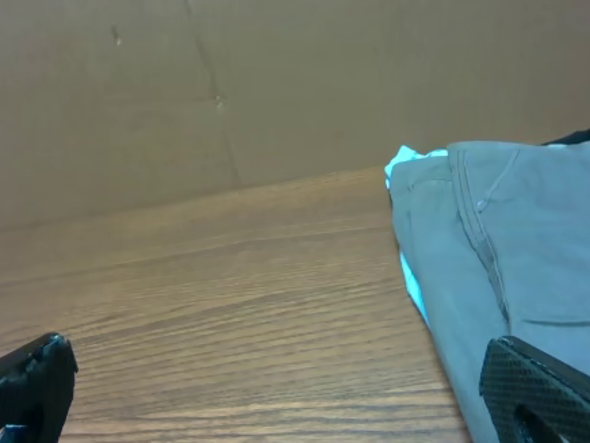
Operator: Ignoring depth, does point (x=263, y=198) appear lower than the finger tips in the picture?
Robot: no
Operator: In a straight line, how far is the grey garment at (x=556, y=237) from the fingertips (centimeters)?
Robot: 30.5 cm
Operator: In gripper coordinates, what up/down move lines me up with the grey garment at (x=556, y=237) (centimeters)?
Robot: down: 8.9 cm
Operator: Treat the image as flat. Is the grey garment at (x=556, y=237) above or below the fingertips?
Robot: above
